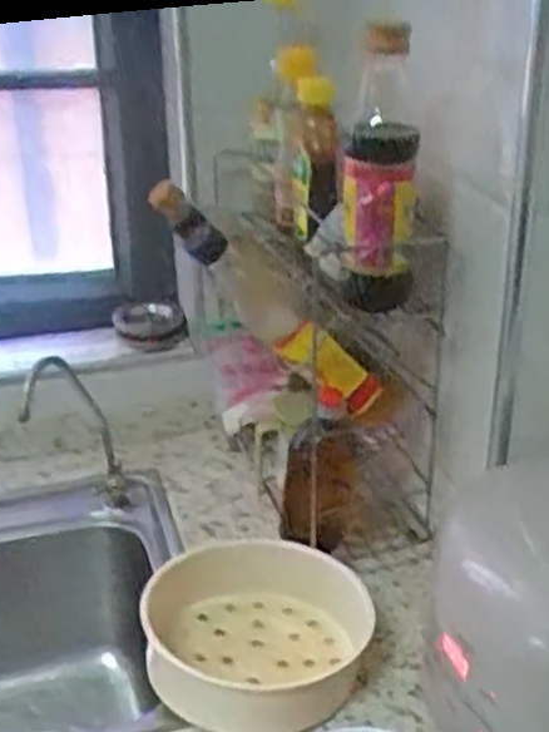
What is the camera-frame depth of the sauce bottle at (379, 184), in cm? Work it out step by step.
Edge pixels: (388, 22), (372, 313)
True span across the line of sight ≈ 25.4 cm
Apparent span = √((388 - 372)² + (313 - 22)²) = 291 px
Focal length ≈ 940 px
Distance from the camera = focal length × true span / apparent span = 940 × 25.4 / 291 = 82.0 cm
